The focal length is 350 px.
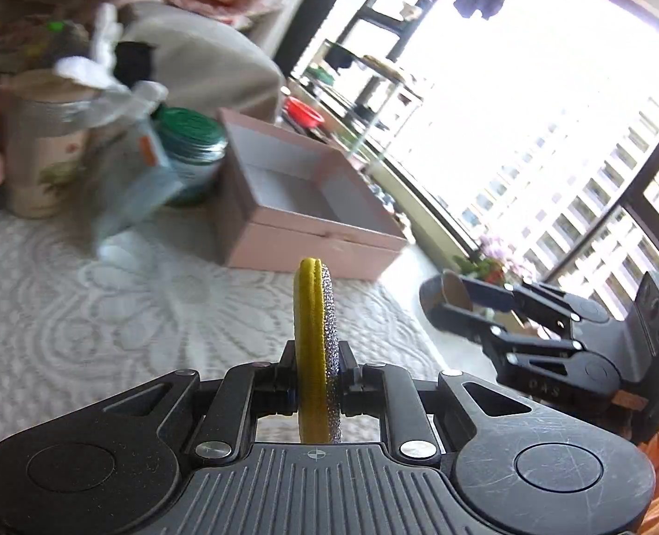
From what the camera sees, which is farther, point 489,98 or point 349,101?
point 349,101

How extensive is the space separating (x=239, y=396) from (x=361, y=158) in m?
2.427

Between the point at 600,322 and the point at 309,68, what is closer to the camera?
the point at 600,322

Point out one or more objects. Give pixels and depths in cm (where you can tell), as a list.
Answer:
- open pink box (305, 205)
- green-lidded jar (191, 154): 25.8 cm
- lace tablecloth (82, 293)
- ring (446, 293)
- tissue pack (138, 182): 21.9 cm
- floral tin (42, 154): 17.0 cm

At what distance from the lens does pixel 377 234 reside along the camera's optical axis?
1.138 ft

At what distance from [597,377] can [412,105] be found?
2.377 m

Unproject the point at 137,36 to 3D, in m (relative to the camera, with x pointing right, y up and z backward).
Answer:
(-0.217, 0.267, -0.289)

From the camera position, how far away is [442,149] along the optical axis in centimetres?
234.1

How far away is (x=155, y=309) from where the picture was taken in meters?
0.223

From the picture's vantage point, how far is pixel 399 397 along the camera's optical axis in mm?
82

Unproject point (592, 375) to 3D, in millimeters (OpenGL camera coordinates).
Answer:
(167, -68, -164)

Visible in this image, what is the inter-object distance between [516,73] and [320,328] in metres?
2.585

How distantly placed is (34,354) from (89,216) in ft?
0.414

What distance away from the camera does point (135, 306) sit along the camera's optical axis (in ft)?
0.705

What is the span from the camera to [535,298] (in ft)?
0.768

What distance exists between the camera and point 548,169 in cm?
190.3

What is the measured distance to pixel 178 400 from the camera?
7.3 cm

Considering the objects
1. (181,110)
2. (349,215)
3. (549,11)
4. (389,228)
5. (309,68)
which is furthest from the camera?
(309,68)
